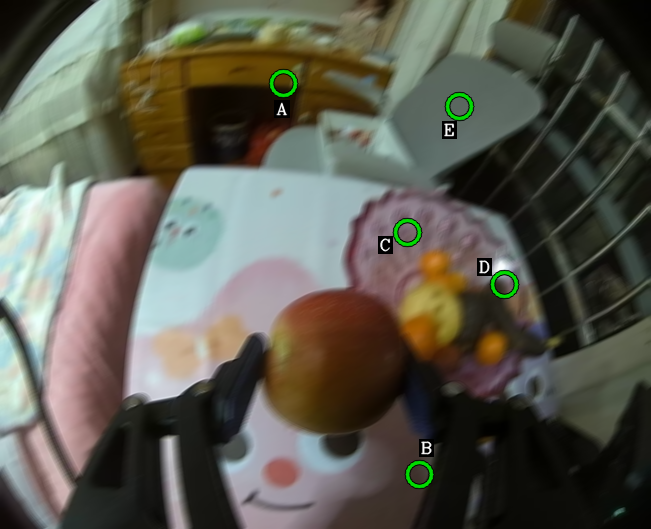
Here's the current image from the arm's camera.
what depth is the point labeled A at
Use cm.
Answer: 77 cm
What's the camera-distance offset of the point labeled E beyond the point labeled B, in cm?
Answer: 26 cm
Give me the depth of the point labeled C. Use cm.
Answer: 32 cm
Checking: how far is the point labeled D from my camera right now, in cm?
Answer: 30 cm
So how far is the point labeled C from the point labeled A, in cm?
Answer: 87 cm
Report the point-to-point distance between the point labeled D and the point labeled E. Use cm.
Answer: 49 cm
